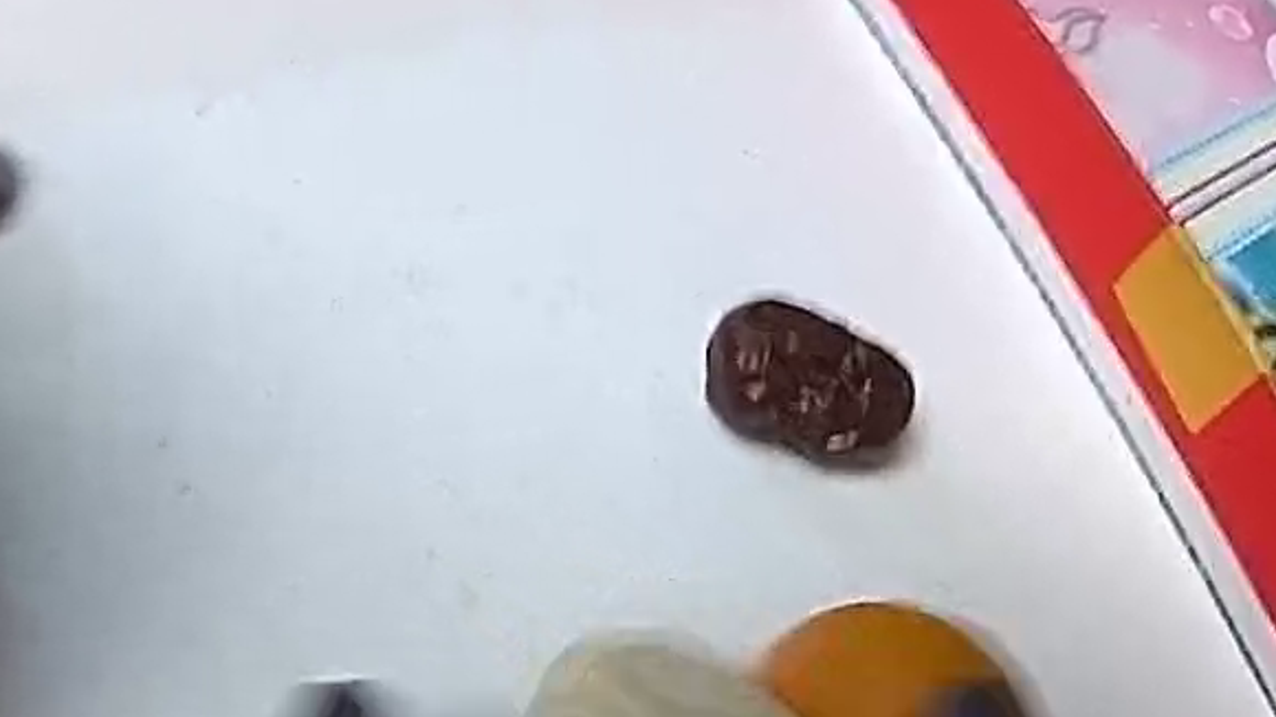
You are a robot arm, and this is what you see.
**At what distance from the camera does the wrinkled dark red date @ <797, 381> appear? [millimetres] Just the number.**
159

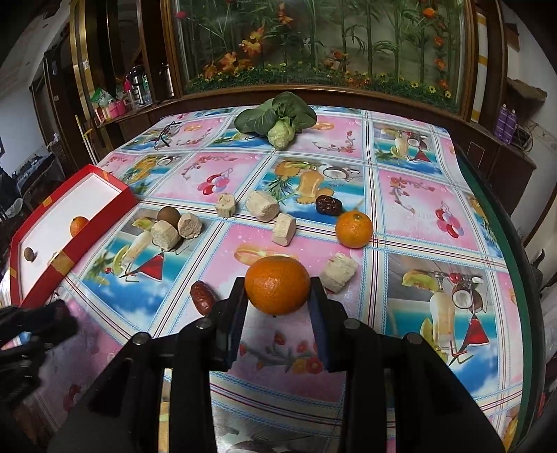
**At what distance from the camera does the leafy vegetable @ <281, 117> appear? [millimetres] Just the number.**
298

